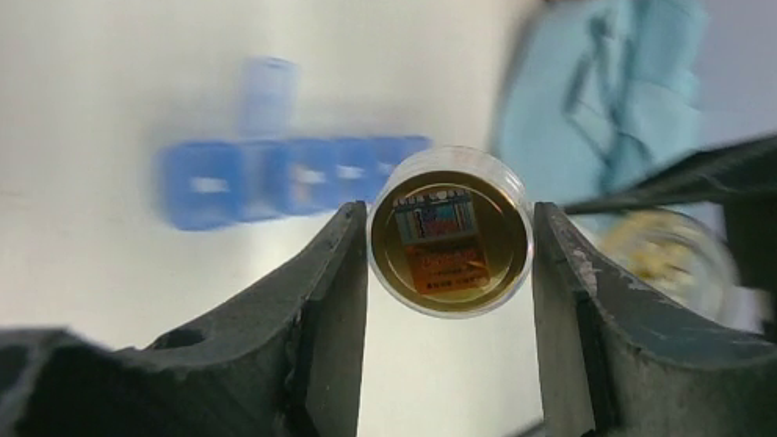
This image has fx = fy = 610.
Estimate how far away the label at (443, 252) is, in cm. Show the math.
Physical size ≈ 2.5 cm
Edges: (429, 191), (453, 290)
Size in the image = √((453 − 429)² + (290 − 191)²) = 102 px
Depth = focal length × physical size ÷ size in the image = 610 × 2.5 ÷ 102 = 15.0 cm
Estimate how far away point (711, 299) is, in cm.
22.3
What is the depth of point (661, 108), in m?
0.65
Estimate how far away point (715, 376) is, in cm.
3.3
